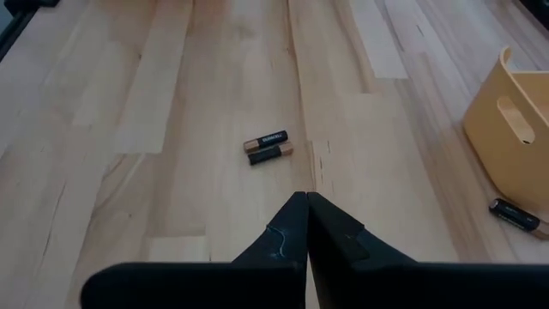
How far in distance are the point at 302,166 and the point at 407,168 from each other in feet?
0.331

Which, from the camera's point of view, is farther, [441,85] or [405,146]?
[441,85]

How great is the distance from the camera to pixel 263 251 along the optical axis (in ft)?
0.203

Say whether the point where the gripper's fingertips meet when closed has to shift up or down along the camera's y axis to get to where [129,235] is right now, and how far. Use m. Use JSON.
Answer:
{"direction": "down", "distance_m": 0.043}

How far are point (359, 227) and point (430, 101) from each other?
11.74 inches

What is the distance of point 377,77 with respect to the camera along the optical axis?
1.093ft

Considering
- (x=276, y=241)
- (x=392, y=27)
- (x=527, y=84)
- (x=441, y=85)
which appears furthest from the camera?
(x=392, y=27)

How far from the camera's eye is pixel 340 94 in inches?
12.34

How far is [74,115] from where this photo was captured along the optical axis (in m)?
0.276

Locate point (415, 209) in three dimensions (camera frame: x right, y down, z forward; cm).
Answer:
(12.2, 4.6, 24.4)

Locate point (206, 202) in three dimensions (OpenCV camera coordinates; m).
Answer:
(-0.059, 0.039, 0.236)

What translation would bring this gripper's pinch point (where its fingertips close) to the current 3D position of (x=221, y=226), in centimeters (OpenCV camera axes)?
(-5.5, 3.8, 11.7)

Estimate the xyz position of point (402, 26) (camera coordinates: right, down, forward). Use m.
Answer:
(0.180, -0.185, 0.394)

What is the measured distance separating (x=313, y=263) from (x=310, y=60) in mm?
297

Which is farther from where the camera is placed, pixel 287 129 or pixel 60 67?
pixel 60 67

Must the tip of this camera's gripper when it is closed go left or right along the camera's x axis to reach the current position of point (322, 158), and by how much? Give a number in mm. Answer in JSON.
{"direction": "right", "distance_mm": 34}

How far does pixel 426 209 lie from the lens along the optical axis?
0.245 m

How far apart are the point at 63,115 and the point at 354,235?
1.033ft

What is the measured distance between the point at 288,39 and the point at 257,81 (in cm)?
8.7

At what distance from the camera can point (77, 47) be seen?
330 millimetres

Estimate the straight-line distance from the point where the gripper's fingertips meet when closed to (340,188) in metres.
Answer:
0.149

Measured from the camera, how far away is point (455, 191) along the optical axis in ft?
0.841

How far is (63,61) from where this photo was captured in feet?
1.036

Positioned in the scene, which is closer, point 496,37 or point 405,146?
point 405,146

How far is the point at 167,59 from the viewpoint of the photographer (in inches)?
12.89

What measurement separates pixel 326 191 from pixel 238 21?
266mm

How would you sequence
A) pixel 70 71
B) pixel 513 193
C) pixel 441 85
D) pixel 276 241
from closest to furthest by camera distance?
pixel 276 241, pixel 513 193, pixel 70 71, pixel 441 85
